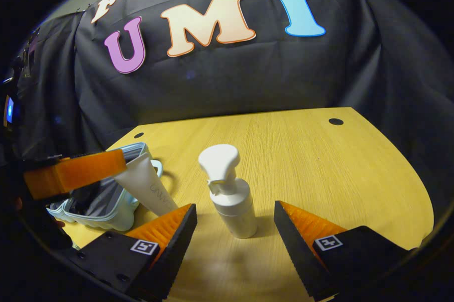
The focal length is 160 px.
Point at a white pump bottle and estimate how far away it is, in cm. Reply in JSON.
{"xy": [229, 192], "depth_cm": 15.0}
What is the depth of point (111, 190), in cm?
34.2
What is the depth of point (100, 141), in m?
0.953
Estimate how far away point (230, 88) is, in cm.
64.6
